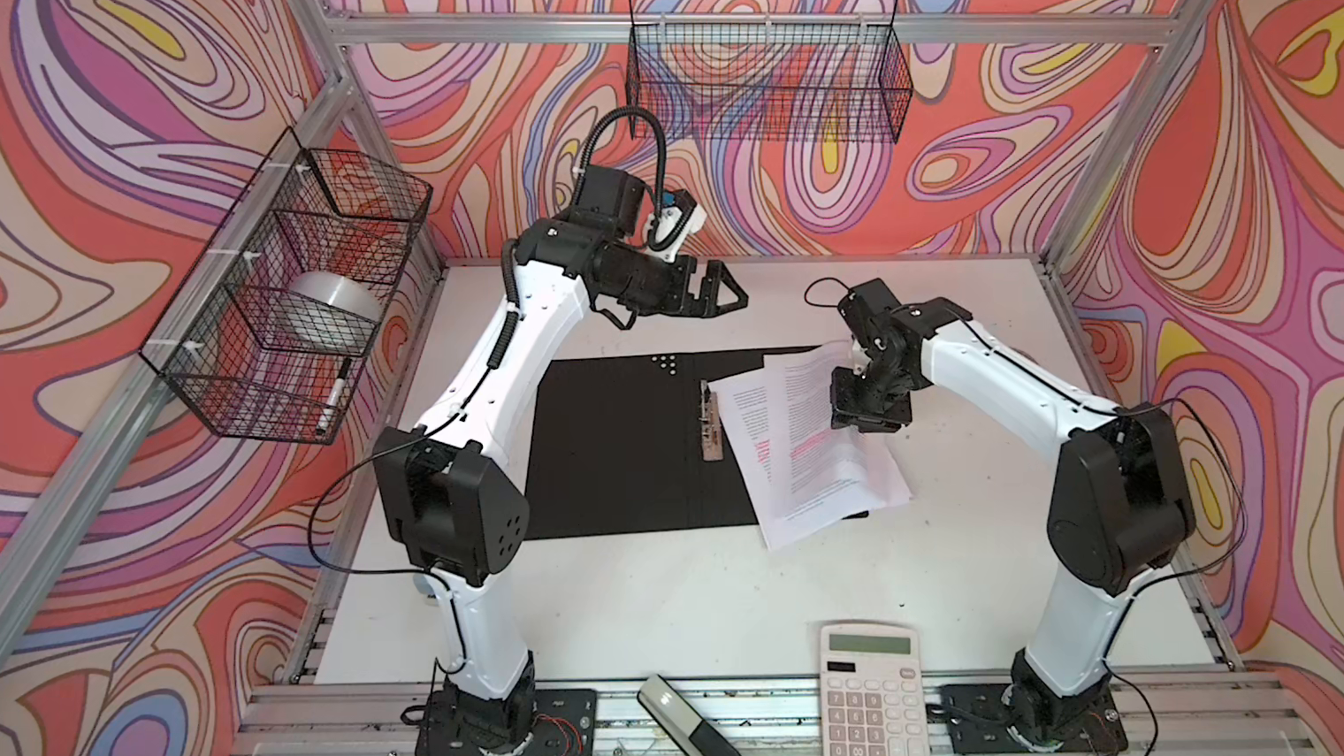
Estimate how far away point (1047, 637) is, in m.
0.631
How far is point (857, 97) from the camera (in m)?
1.044
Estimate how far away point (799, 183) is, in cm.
116.2
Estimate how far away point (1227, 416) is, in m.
0.845
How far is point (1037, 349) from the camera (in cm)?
110.8
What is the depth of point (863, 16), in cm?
92.3
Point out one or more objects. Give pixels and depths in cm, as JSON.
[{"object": "white desk calculator", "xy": [874, 711], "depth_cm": 73.9}]
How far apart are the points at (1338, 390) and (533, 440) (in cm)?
99.5
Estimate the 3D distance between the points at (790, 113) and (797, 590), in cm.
72.6
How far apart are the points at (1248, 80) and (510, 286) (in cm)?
93.6
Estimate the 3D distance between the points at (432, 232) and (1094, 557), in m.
1.148
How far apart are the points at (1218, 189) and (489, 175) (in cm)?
110.6
